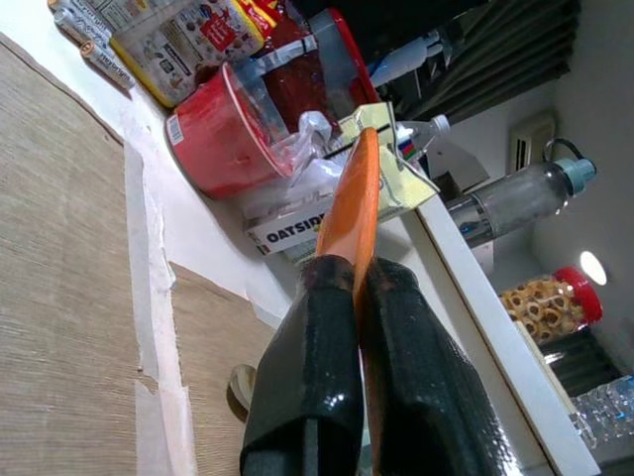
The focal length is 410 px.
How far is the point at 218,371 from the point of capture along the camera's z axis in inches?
11.31

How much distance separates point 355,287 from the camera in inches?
3.40

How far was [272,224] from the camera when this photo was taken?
46.1 centimetres

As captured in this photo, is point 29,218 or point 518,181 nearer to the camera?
point 29,218

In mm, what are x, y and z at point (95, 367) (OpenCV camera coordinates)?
(-107, 61, 191)

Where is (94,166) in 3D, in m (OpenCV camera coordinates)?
(-0.146, -0.047, 0.260)

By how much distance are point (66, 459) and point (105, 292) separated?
8.5cm

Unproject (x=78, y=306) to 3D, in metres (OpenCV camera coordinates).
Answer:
(-0.119, 0.033, 0.198)

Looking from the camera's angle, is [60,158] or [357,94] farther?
[357,94]

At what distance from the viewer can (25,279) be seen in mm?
178

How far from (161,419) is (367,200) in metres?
0.183

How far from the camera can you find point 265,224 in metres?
0.461

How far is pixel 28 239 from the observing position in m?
0.188

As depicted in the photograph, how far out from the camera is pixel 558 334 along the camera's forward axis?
668 mm

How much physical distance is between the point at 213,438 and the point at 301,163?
0.934ft

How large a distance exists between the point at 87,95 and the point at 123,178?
0.070 m

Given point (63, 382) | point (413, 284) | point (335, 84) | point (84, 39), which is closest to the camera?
point (413, 284)

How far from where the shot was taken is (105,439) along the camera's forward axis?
7.06 inches

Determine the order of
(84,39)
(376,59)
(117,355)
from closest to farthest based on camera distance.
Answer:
1. (117,355)
2. (84,39)
3. (376,59)

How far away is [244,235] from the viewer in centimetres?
46.5

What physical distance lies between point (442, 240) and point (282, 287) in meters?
0.237

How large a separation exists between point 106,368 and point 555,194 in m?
0.719
